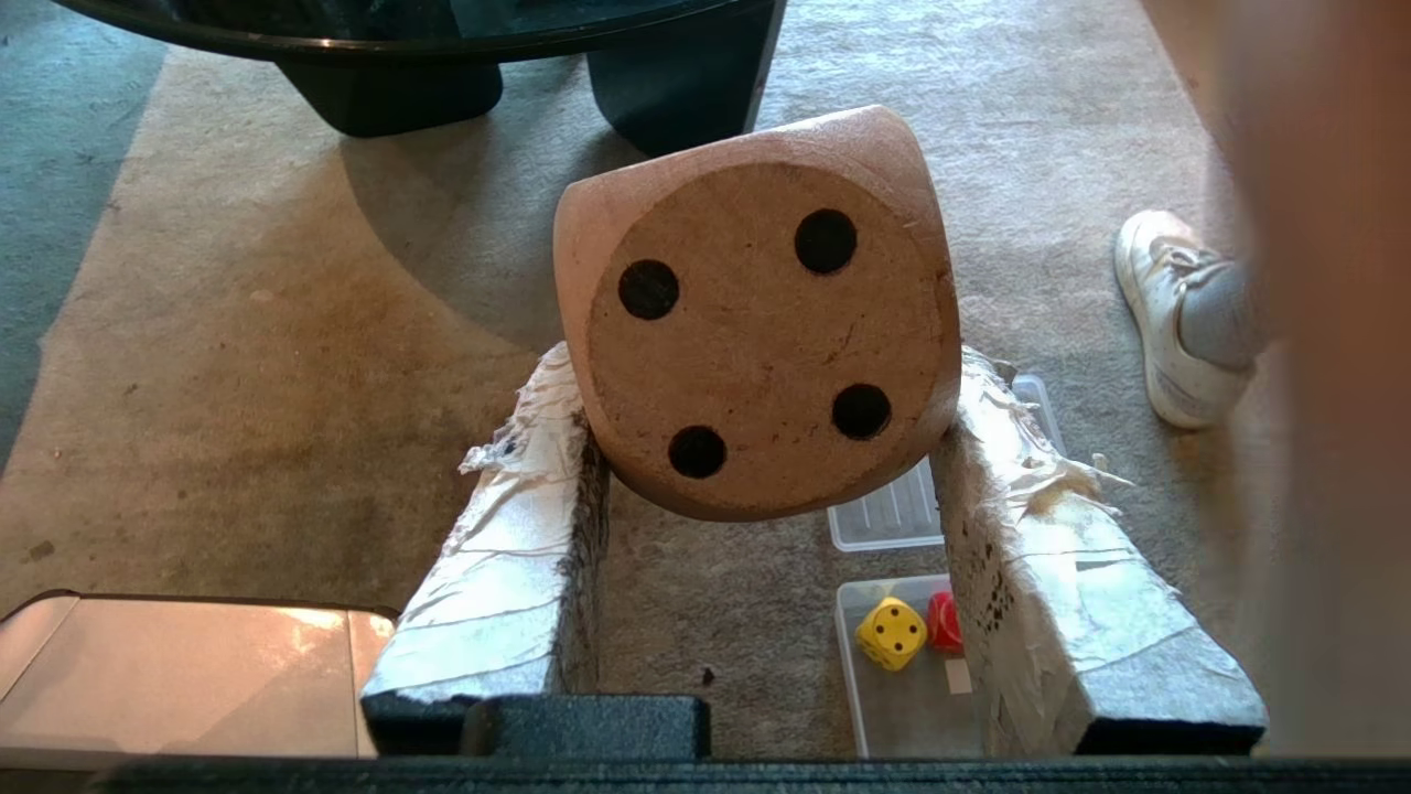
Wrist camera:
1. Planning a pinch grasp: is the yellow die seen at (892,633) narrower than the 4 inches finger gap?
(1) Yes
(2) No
1
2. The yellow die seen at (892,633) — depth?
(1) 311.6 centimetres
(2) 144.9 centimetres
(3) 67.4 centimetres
3
